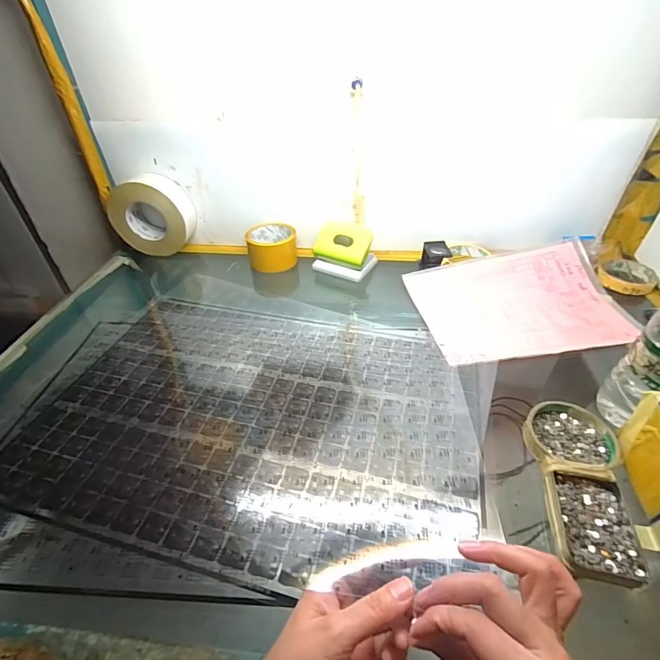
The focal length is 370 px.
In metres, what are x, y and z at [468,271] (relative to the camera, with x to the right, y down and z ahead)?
(0.242, -0.102, 0.643)

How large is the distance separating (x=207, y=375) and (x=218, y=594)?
0.833ft

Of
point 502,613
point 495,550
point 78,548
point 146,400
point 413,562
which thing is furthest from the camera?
point 146,400

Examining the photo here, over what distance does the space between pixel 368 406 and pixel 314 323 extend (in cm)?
17.6

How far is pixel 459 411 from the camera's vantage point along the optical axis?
417 millimetres

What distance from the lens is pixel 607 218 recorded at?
2.221 feet

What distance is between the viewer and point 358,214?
69.5 centimetres

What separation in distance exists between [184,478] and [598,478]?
0.401 metres

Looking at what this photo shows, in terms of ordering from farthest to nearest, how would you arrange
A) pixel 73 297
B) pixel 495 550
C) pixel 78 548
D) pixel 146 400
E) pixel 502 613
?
1. pixel 73 297
2. pixel 146 400
3. pixel 78 548
4. pixel 495 550
5. pixel 502 613

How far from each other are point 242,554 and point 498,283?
0.549 metres

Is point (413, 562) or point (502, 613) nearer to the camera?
point (502, 613)

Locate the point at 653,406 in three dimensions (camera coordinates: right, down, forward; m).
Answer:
(0.304, 0.072, 0.347)

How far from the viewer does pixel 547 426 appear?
40.5 centimetres

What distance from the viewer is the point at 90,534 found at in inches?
12.97

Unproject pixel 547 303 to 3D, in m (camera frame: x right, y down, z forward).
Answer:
(0.353, -0.043, 0.599)

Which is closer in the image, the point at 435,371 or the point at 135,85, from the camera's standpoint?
the point at 435,371

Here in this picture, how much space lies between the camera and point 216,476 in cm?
37.3

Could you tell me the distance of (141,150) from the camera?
662 millimetres

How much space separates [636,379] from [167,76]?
3.027ft

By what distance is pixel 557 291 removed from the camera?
0.616 metres

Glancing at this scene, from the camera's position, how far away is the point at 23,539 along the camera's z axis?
334mm

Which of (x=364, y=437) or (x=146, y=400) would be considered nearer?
(x=364, y=437)

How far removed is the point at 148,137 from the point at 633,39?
0.907m
